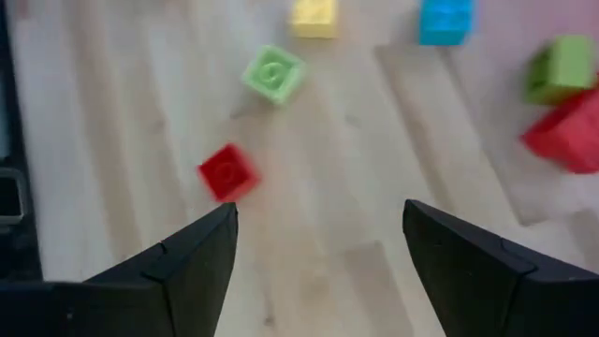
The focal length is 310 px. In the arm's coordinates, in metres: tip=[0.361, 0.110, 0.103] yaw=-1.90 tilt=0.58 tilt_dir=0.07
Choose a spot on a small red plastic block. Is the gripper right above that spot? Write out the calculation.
Small red plastic block: pixel (227, 173)
Where the gripper would land: (353, 218)
Offset right in the picture ≈ -0.083 m
Offset up in the picture ≈ 0.031 m
Picture right, in the arm's axes = (cos(yaw), sin(yaw)) = (cos(-1.90), sin(-1.90)) = (-0.323, -0.946)
Picture up, in the arm's axes = (-sin(yaw), cos(yaw)) = (0.946, -0.323)
Move = offset right × picture right + offset up × picture up = -0.083 × (-0.323, -0.946) + 0.031 × (0.946, -0.323) = (0.056, 0.069) m
Target = tip + move = (0.361, 0.110) + (0.056, 0.069) = (0.417, 0.179) m
Length of the move = √(0.056² + 0.069²) = 0.089 m
Lined up (within 0.02 m)? 0.089 ≥ 0.02, so no
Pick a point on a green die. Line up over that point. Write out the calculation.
Green die: pixel (562, 65)
Where the gripper would land: (353, 218)
Offset right in the picture ≈ 0.126 m
Offset up in the picture ≈ 0.086 m
Picture right, in the arm's axes = (cos(yaw), sin(yaw)) = (cos(-1.90), sin(-1.90)) = (-0.323, -0.946)
Picture up, in the arm's axes = (-sin(yaw), cos(yaw)) = (0.946, -0.323)
Move = offset right × picture right + offset up × picture up = 0.126 × (-0.323, -0.946) + 0.086 × (0.946, -0.323) = (0.041, -0.147) m
Target = tip + move = (0.361, 0.110) + (0.041, -0.147) = (0.402, -0.037) m
Length of the move = √(0.041² + (-0.147)²) = 0.153 m
Lined up to begin with (within 0.02 m)? 0.153 ≥ 0.02, so no
